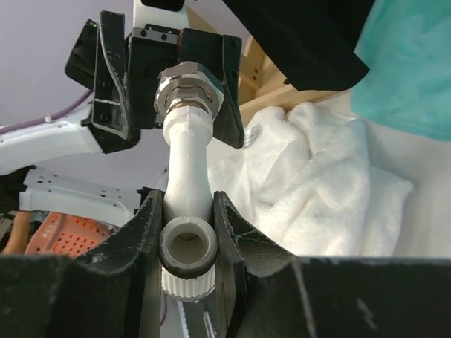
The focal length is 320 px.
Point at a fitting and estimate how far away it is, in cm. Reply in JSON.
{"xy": [191, 87], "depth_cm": 18.2}
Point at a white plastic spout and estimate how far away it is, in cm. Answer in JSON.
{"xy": [189, 120], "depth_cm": 16.4}
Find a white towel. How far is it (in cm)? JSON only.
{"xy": [302, 185], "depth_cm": 38.4}
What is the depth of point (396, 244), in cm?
35.6
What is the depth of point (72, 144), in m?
0.440
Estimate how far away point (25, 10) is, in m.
0.661
